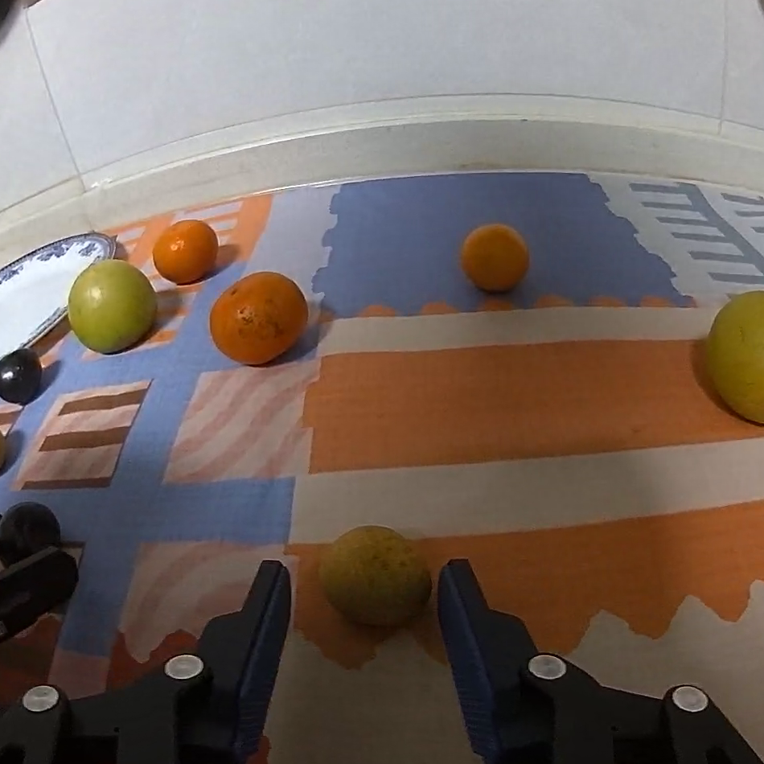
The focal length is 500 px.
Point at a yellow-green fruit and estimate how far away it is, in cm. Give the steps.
Position in the image: (376, 577)
Edge pixels: (344, 533), (404, 622)
Span in pixels = sqrt((404 - 344)**2 + (622 - 533)**2) = 107 px
True span ~ 2.7 cm
Distance from the camera = focal length * true span / span in pixels = 500 * 2.7 / 107 = 12.6 cm
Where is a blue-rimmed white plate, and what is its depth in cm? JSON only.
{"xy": [18, 301], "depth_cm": 31.4}
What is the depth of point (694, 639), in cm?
10.5
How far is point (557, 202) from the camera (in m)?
0.283
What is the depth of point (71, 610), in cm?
13.7
